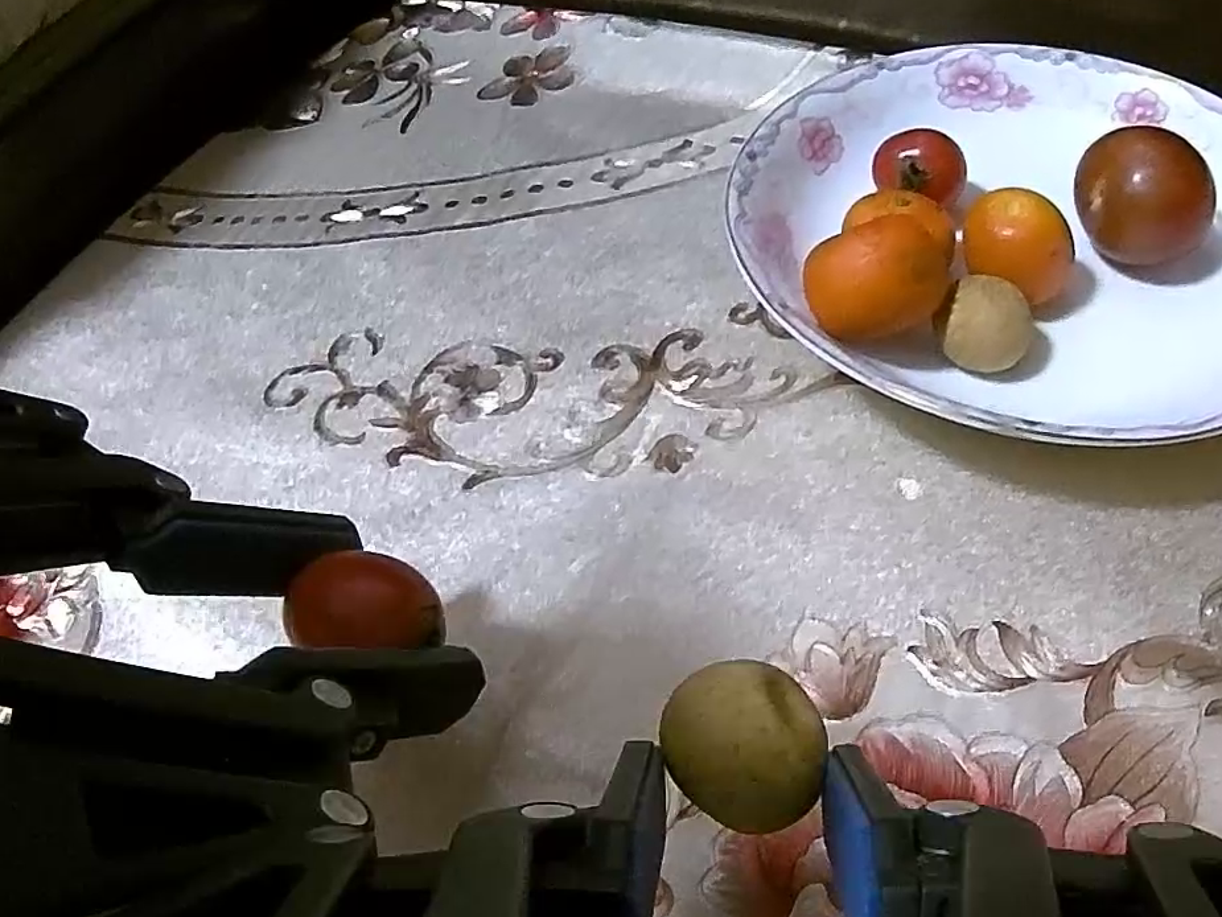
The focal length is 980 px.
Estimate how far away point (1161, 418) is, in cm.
22.4
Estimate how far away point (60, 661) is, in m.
0.10
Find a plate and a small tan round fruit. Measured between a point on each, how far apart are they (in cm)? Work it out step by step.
Plate: pixel (1209, 341), depth ≈ 24.3 cm
Small tan round fruit: pixel (739, 723), depth ≈ 14.0 cm
Gap in the image plane ≈ 15.1 cm
Depth gap = 24.3 - 14.0 = 10.3 cm
Distance = √(gap in the image plane² + depth gap²) = √(15.1² + 10.3²) = 18.3 cm
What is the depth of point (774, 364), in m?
0.26
